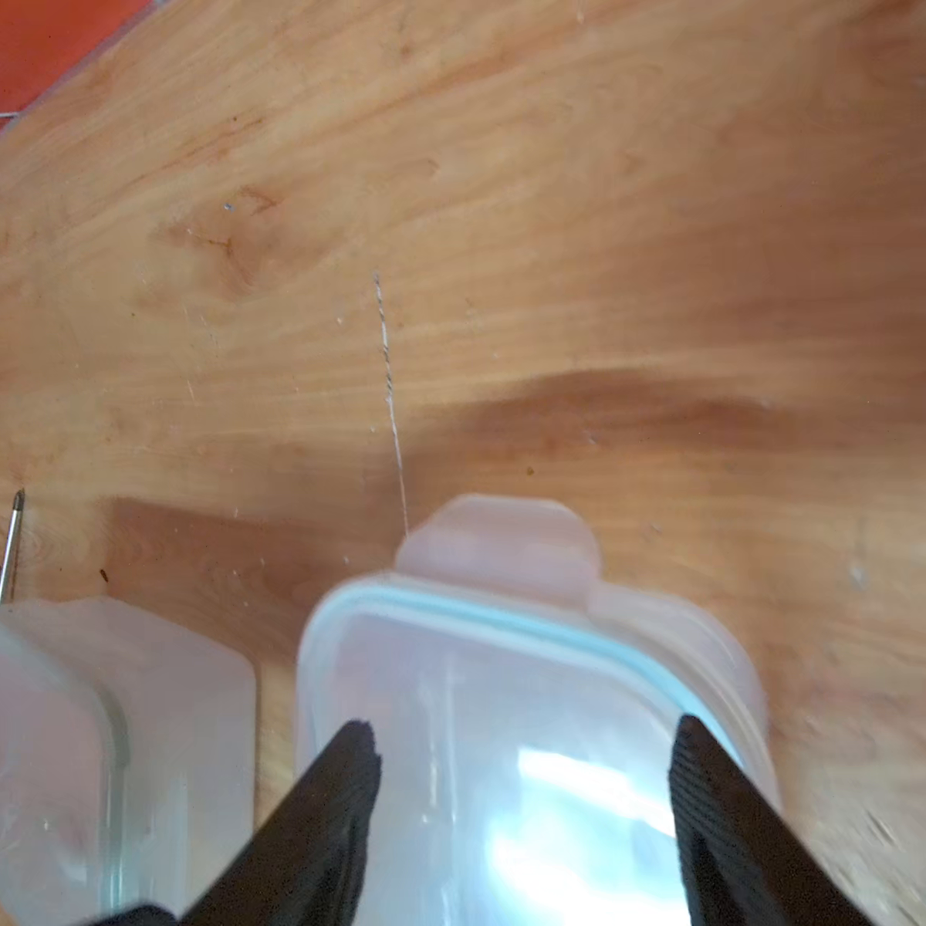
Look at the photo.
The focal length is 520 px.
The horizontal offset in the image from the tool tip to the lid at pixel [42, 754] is 23.5 cm to the left.
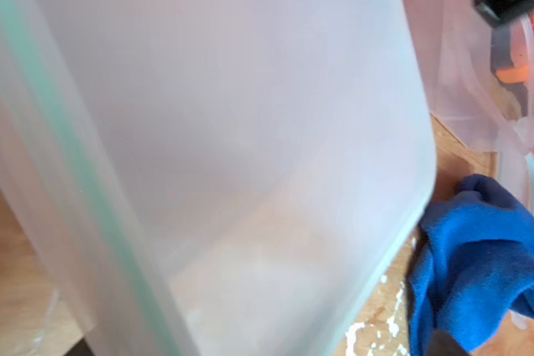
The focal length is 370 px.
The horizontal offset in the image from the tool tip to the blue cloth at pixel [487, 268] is 15.9 cm to the right.
